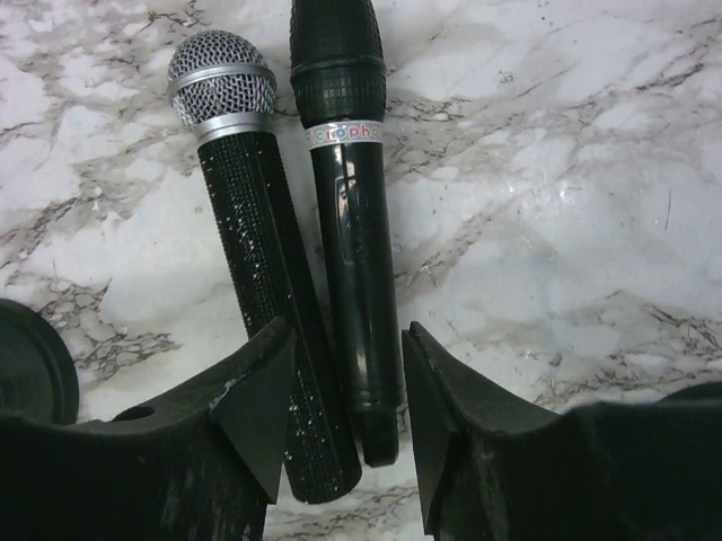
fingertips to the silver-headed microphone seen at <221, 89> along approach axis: 10.6 cm
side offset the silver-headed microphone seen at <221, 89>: 5.7 cm left
